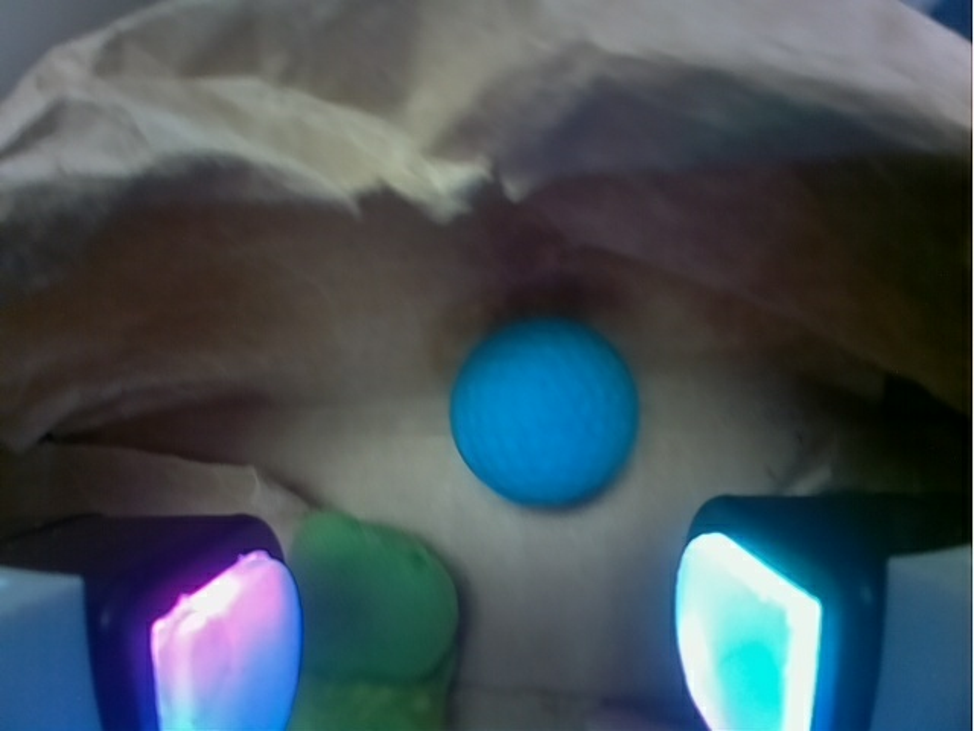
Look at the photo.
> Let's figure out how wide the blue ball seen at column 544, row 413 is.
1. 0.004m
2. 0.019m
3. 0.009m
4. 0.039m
4
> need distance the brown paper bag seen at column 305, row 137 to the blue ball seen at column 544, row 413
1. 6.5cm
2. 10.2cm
1
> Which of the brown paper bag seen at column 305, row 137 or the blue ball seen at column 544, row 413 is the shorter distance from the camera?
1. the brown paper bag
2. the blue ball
1
